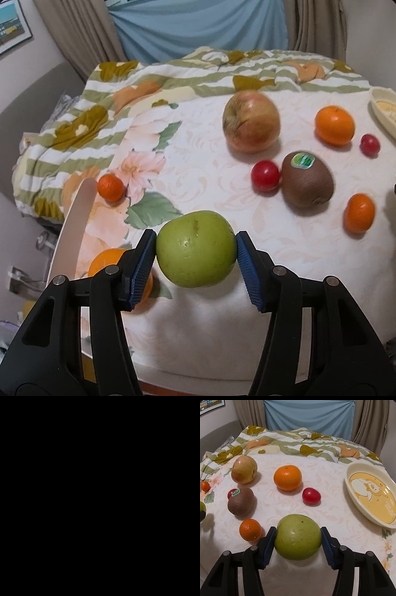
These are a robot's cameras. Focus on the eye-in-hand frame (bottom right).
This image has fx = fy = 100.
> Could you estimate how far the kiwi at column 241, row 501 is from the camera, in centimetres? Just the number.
15
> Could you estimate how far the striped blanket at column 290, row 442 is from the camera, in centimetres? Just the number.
75
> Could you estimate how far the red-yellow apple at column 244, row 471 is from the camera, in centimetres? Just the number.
19
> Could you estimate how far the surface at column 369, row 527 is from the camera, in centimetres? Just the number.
14
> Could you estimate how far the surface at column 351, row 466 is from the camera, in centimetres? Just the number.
21
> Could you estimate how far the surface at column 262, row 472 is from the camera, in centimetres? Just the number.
25
